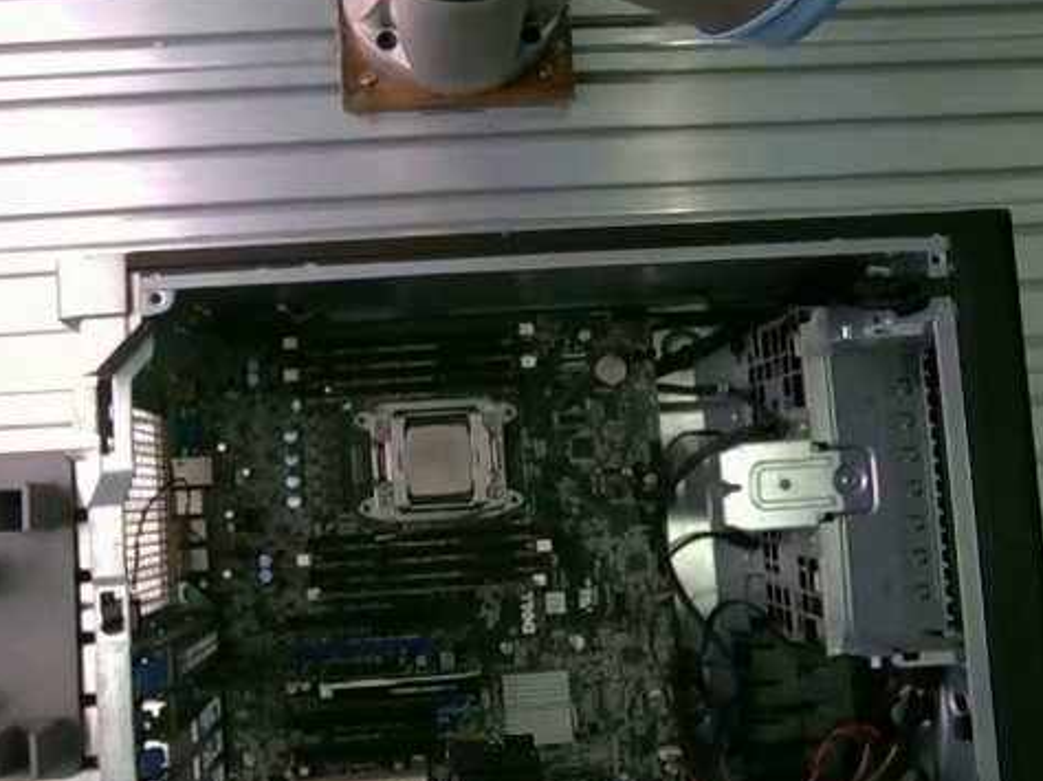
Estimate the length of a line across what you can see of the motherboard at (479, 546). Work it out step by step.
Physical size ≈ 29.2 cm
Opposite edges: (192, 584), (655, 524)
Size in pixels = √((655 − 192)² + (584 − 524)²) = 467 px
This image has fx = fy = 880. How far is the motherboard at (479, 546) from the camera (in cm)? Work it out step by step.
Depth = focal length × physical size ÷ size in pixels = 880 × 29.2 ÷ 467 = 55.0 cm
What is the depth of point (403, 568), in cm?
54.9
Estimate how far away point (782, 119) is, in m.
0.60
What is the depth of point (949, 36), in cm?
60.8
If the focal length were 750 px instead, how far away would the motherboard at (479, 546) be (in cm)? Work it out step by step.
Depth = focal length × physical size ÷ size in pixels = 750 × 29.2 ÷ 467 = 46.9 cm
